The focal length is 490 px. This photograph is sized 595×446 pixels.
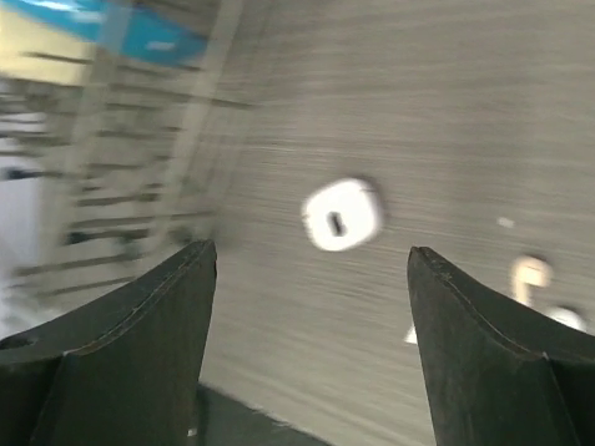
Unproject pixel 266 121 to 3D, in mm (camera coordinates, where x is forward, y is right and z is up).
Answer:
(396, -25, 83)

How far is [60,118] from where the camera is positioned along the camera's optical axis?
22.01 inches

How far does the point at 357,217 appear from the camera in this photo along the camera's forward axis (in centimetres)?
32.7

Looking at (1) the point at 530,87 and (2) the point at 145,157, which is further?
(2) the point at 145,157

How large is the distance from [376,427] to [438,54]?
0.864ft

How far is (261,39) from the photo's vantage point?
0.393 m

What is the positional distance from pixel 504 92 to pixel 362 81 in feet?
0.325

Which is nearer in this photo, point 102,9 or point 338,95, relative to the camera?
point 102,9

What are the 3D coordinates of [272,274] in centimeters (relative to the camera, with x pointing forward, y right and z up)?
(40.3, -2.0, -4.2)

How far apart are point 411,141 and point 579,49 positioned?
0.363 feet

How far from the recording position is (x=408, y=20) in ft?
1.036

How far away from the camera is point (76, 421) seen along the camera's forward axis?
69mm

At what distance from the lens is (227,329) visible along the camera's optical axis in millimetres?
441

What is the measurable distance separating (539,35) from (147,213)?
1.205ft

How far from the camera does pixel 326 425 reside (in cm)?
38.1

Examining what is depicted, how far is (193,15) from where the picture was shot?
435 millimetres

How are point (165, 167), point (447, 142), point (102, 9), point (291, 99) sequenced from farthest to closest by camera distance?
1. point (165, 167)
2. point (291, 99)
3. point (447, 142)
4. point (102, 9)

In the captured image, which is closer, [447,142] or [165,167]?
[447,142]

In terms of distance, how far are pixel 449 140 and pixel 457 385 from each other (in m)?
0.233

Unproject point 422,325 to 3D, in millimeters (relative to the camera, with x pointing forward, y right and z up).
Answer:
(130, 33, -27)

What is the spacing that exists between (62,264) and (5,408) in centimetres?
62.0

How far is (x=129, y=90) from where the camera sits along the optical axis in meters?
0.485

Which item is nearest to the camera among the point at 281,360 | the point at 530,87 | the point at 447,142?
the point at 530,87
